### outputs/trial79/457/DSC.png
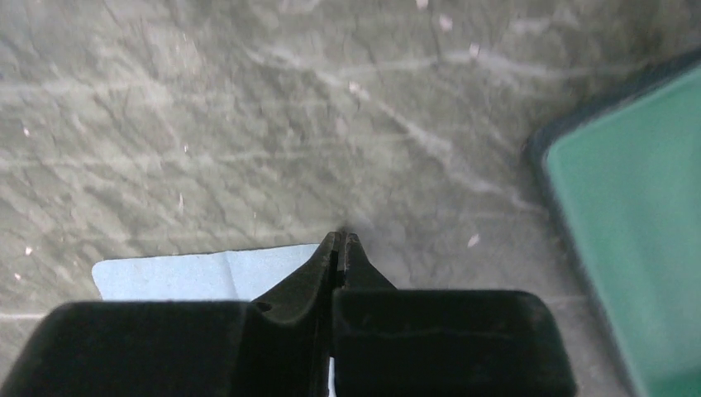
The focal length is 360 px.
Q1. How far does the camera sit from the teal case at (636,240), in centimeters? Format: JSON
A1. {"answer_cm": 14.6}

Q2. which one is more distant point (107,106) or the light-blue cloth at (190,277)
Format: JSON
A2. {"answer": "light-blue cloth at (190,277)"}

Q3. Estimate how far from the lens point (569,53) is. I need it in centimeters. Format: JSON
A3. {"answer_cm": 12.0}

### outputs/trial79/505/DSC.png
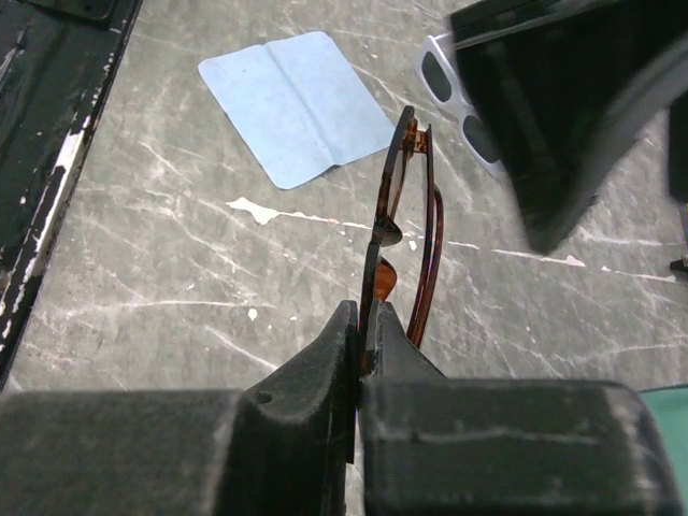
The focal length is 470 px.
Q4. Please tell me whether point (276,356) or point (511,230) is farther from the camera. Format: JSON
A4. {"answer": "point (511,230)"}

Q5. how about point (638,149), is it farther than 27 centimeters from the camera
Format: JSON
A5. {"answer": true}

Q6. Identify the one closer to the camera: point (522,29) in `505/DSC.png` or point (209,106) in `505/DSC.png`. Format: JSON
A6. {"answer": "point (522,29) in `505/DSC.png`"}

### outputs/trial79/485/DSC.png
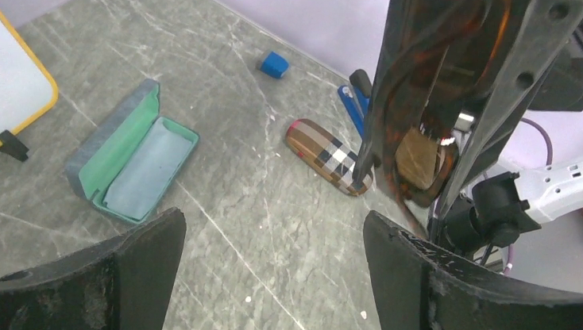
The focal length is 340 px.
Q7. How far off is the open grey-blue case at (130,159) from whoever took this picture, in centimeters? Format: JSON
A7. {"answer_cm": 43.6}

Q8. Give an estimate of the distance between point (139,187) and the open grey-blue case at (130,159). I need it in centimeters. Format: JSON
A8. {"answer_cm": 3.9}

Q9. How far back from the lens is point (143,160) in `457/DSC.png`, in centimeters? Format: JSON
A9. {"answer_cm": 14.3}

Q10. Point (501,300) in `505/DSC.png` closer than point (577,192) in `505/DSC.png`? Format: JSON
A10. {"answer": false}

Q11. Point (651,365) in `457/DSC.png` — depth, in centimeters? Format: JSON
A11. {"answer_cm": 17.2}

